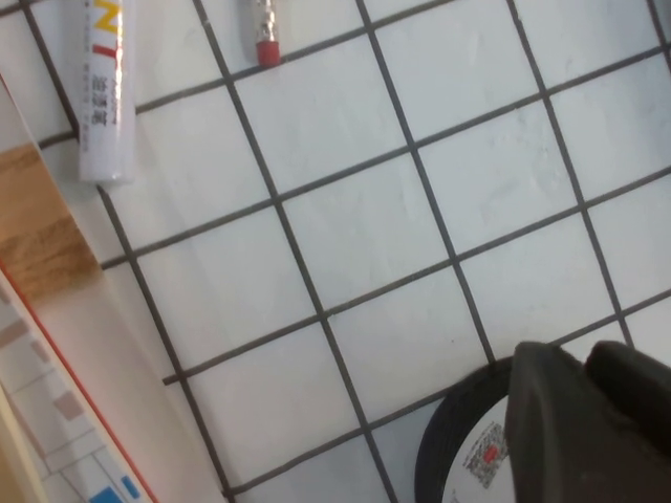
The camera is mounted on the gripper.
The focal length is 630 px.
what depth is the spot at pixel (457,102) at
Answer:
0.207 m
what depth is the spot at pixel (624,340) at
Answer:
0.217 m
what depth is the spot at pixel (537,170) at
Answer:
0.211 m
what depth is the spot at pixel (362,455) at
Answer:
0.205 m
